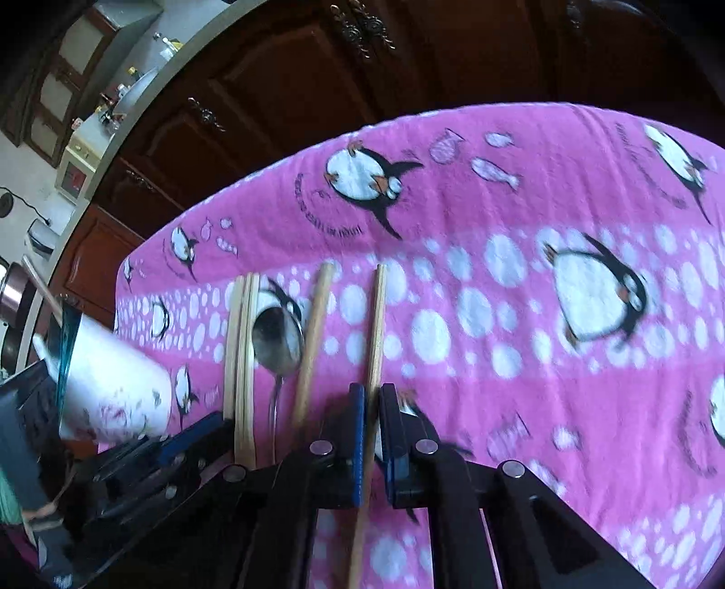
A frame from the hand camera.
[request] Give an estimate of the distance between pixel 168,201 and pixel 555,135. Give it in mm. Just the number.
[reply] 1080
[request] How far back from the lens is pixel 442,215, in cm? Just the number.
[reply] 12.7
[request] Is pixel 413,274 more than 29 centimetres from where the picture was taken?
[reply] No
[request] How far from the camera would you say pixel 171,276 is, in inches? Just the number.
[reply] 9.6
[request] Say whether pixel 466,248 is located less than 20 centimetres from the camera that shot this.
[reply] Yes
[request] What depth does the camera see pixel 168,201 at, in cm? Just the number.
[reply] 74.4
